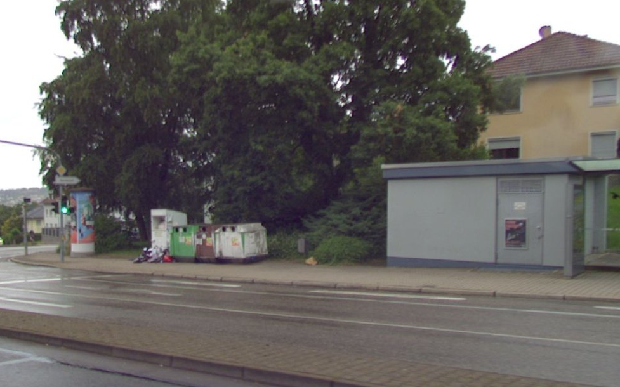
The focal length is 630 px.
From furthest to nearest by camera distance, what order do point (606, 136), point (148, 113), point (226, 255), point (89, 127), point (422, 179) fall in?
1. point (606, 136)
2. point (89, 127)
3. point (148, 113)
4. point (226, 255)
5. point (422, 179)

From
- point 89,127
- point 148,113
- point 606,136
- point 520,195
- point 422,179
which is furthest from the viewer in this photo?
point 606,136

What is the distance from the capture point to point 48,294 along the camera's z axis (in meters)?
15.1

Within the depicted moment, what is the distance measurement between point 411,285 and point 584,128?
81.2 feet

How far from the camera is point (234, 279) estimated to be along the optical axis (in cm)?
2022

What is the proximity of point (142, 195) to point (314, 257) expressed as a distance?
51.3ft

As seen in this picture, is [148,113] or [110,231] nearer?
[148,113]

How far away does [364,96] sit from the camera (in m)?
29.2

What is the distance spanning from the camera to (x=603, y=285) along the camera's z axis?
618 inches

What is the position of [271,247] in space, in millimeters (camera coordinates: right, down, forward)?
(-1625, 2137, 26044)

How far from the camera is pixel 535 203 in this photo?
19.8 metres

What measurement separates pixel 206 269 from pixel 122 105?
12.1 m

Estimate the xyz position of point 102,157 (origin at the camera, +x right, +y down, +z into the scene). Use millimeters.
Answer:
(-11488, -1979, 33976)

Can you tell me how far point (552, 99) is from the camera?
38720mm

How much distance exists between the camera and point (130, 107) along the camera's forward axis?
30.9m

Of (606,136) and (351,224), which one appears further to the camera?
(606,136)

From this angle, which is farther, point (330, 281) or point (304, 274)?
point (304, 274)

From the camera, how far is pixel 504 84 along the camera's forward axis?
2745 centimetres

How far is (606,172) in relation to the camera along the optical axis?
21733 mm

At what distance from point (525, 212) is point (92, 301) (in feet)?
42.0

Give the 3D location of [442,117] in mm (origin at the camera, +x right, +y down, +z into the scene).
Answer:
(4977, -2840, 25990)

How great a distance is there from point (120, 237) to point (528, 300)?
75.2ft

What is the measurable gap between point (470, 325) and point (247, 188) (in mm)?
16762
